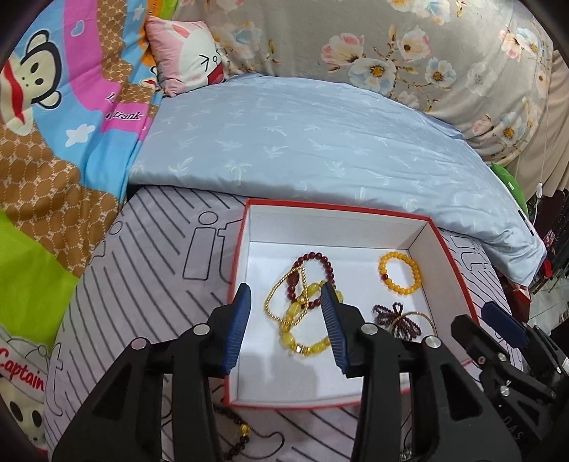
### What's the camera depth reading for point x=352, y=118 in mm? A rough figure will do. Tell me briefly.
It's roughly 555 millimetres from the lens.

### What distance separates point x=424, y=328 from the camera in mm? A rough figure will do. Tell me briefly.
Depth: 197 millimetres.

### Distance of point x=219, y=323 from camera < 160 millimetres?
yes

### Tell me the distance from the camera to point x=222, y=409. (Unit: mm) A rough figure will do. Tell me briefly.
About 131 millimetres from the camera.

